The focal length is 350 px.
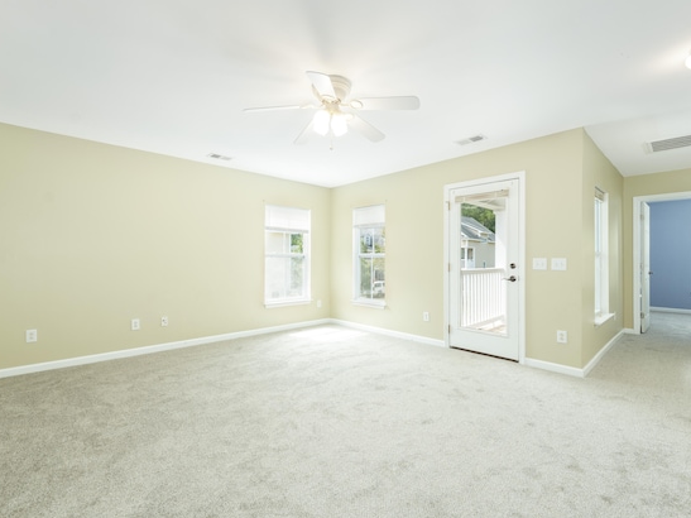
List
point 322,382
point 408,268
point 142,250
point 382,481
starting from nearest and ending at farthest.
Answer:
point 382,481 < point 322,382 < point 142,250 < point 408,268

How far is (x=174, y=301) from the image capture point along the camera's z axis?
4367 mm

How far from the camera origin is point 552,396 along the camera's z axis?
3031 millimetres

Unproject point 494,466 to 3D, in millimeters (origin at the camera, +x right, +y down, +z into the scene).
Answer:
(832, 1169, 1997)

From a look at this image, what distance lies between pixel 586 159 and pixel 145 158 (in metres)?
4.94

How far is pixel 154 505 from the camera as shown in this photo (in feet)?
5.25

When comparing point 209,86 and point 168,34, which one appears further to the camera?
point 209,86

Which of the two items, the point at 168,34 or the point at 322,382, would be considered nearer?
the point at 168,34

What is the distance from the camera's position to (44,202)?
11.3 ft

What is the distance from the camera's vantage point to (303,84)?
2.57 metres

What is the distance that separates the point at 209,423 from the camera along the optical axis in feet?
7.89

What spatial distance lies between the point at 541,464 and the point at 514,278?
7.44 feet

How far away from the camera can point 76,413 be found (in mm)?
2513

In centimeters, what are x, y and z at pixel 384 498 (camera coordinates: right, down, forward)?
(19, 117, 171)

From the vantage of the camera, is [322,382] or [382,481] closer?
[382,481]

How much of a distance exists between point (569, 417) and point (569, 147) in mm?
2558

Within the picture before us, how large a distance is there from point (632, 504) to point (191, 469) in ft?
7.31

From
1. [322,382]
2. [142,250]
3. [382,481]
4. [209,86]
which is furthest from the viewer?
[142,250]

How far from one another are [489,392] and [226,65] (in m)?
3.32

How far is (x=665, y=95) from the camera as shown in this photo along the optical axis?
285cm

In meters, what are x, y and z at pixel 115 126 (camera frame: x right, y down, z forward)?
(-2.31, -1.32, 3.34)

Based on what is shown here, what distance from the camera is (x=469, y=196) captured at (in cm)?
435

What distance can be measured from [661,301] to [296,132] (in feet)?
28.8
